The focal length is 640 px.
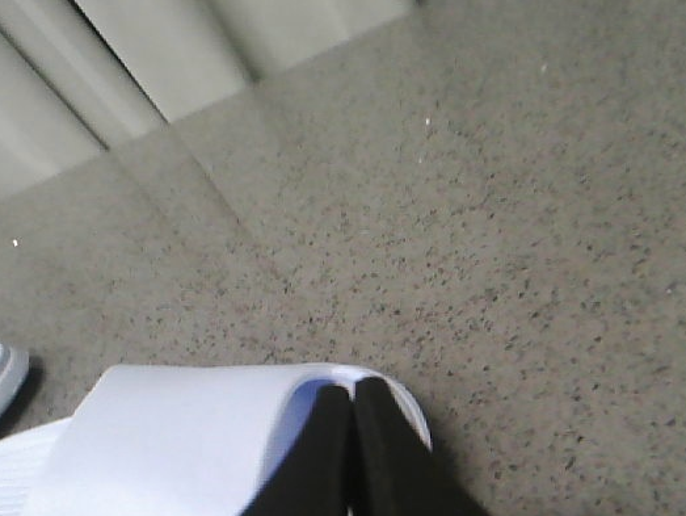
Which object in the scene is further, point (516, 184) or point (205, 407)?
point (516, 184)

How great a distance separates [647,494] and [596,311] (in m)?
0.070

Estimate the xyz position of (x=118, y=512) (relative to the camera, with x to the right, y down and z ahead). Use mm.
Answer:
(-68, 77, 198)

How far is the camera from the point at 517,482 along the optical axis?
199 mm

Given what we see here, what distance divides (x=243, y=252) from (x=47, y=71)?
1.170 feet

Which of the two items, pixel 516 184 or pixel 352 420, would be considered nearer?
pixel 352 420

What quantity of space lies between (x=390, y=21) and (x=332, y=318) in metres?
0.346

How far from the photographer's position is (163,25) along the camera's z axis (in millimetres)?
565

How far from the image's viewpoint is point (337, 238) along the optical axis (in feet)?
1.127

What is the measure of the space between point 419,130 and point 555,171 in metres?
0.109

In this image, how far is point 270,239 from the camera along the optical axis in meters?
0.375

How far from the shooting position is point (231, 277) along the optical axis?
1.199 ft

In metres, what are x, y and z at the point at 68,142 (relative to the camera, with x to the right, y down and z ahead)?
(-0.273, -0.115, 0.649)

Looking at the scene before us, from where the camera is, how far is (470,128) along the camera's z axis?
36.2 cm

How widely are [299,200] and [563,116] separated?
0.521ft

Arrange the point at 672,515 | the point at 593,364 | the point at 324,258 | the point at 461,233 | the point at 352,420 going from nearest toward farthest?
the point at 352,420, the point at 672,515, the point at 593,364, the point at 461,233, the point at 324,258

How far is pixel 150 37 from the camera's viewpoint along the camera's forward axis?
57.1 centimetres

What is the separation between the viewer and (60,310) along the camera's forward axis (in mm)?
433

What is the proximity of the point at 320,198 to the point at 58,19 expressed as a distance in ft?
1.125

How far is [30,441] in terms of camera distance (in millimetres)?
300

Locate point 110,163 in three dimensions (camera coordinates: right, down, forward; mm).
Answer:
(-221, -90, 617)

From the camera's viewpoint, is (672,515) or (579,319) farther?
(579,319)

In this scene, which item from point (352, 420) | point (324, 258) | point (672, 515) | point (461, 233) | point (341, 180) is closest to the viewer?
point (352, 420)
